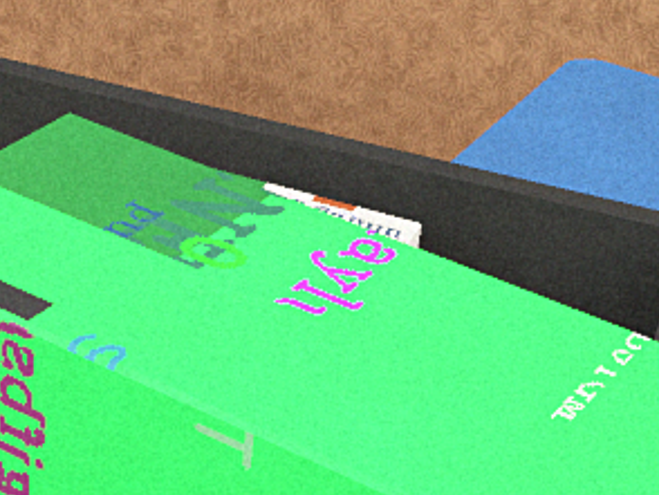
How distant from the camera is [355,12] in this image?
48.41 inches

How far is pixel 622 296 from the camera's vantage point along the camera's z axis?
27.72 inches

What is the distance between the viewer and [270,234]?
282 millimetres

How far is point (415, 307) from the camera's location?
26.9cm

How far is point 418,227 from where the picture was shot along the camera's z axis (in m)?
0.688

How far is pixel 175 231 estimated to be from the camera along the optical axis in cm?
28.0
